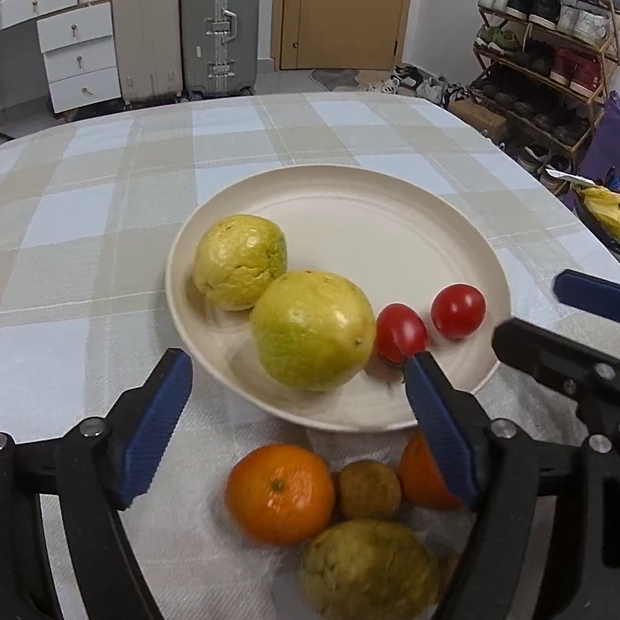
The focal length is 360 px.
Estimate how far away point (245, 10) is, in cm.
151.6
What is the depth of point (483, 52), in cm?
160.3
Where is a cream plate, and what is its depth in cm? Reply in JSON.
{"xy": [371, 228], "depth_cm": 30.5}
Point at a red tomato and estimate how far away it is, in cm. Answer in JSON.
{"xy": [459, 310], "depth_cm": 21.6}
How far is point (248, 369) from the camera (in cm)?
20.4
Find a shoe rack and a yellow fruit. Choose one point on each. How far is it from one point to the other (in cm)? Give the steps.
Shoe rack: pixel (586, 100), depth ~ 114.7 cm
Yellow fruit: pixel (243, 252), depth ~ 20.4 cm
Difference in the image plane ~ 154.1 cm
Depth difference = 114.7 - 20.4 = 94.3 cm
Straight-line distance = sqrt(difference in the image plane**2 + depth difference**2) = sqrt(154.1**2 + 94.3**2) = 180.7 cm
